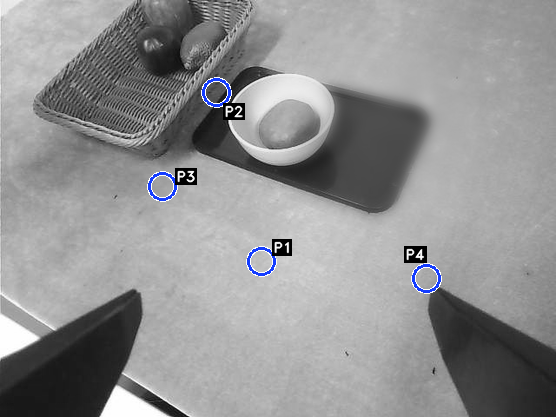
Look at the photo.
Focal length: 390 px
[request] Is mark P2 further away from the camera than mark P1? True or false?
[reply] True
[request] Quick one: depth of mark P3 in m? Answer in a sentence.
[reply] Its depth is about 0.475 m.
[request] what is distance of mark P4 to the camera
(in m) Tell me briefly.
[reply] 0.380 m, roughly.
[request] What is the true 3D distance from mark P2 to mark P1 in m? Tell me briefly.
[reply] Straight line: 0.271 m.
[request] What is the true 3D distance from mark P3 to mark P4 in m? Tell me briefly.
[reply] ~0.315 m
